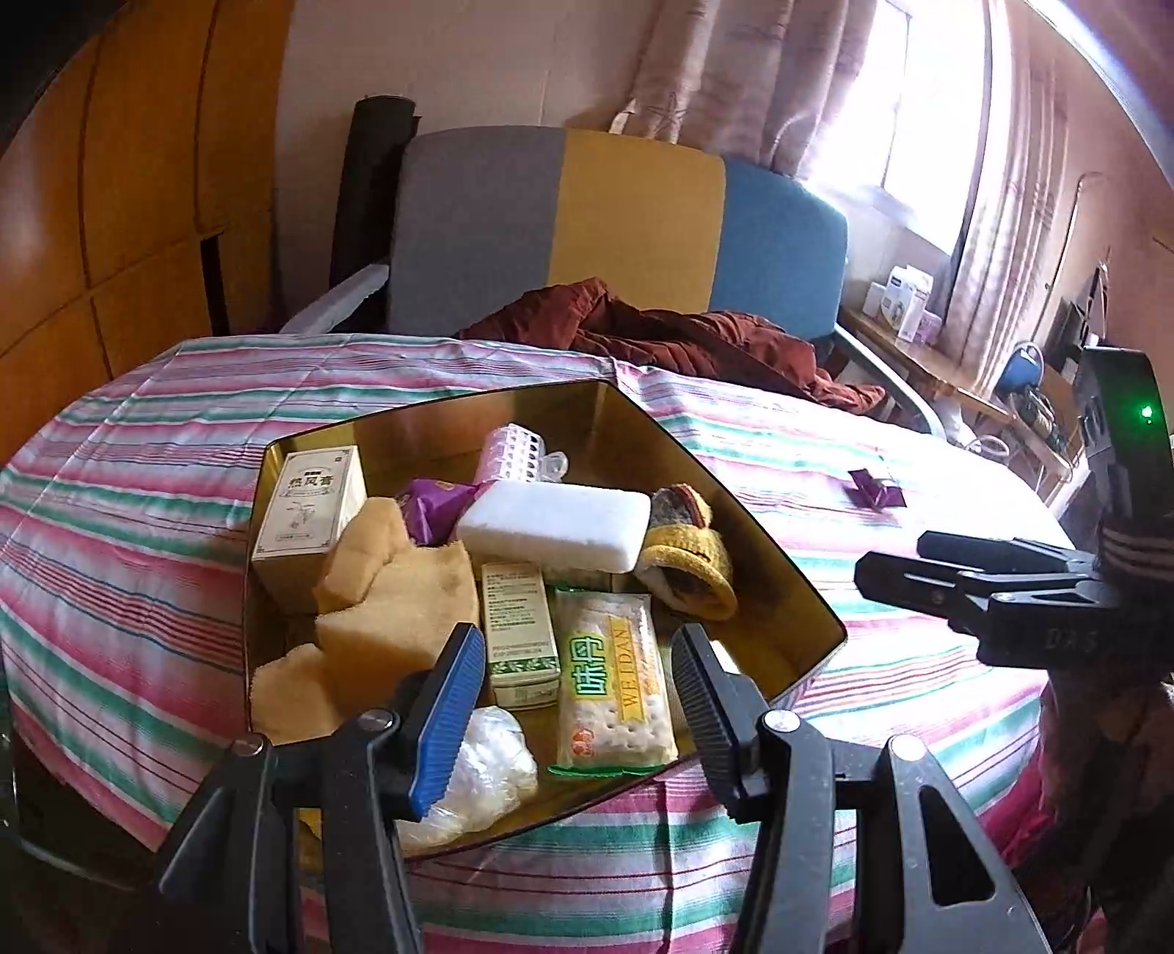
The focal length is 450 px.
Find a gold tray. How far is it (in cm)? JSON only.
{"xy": [761, 602], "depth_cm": 25.8}
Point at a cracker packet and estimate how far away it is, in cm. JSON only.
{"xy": [613, 674], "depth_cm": 20.0}
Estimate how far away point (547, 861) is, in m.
0.15
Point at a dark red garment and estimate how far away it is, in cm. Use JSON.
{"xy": [676, 338], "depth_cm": 64.0}
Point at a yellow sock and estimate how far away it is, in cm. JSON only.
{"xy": [690, 561], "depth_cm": 24.1}
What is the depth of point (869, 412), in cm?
68.4
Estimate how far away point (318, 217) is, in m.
0.99
